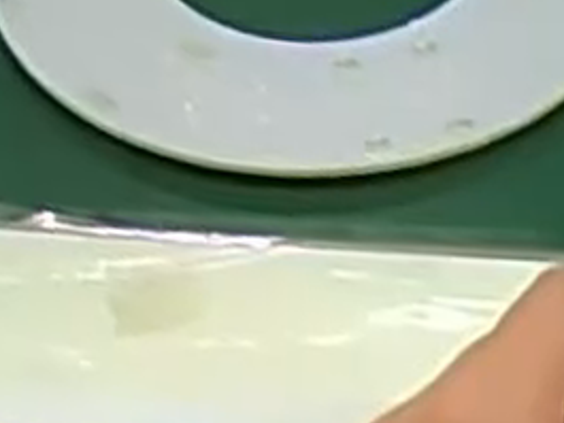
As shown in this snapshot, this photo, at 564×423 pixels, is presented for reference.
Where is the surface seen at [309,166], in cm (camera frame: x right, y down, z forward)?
(0.7, -1.2, 43.9)

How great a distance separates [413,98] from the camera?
17.60 inches

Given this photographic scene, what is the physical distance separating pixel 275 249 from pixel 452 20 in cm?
9.0

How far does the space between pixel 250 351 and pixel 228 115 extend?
0.07 m

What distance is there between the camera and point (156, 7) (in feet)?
1.58

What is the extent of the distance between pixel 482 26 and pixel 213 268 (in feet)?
0.35

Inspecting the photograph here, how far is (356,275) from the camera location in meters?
0.42

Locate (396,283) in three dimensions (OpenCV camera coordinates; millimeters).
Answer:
(29, 18, 420)

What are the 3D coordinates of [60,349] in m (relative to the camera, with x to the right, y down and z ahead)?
(-0.052, 0.033, 0.406)

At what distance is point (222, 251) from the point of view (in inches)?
16.64

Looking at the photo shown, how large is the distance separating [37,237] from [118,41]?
0.241 feet

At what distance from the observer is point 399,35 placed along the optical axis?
1.515 feet

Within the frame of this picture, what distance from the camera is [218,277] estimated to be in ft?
1.37

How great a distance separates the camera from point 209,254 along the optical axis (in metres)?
0.42

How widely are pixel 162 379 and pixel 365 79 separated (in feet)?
0.34

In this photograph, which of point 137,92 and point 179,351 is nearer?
point 179,351

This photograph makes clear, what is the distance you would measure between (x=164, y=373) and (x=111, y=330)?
0.02 metres

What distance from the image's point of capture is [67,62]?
1.541 ft

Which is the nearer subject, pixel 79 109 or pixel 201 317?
pixel 201 317

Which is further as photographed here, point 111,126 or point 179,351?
point 111,126

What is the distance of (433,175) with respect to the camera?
468 mm
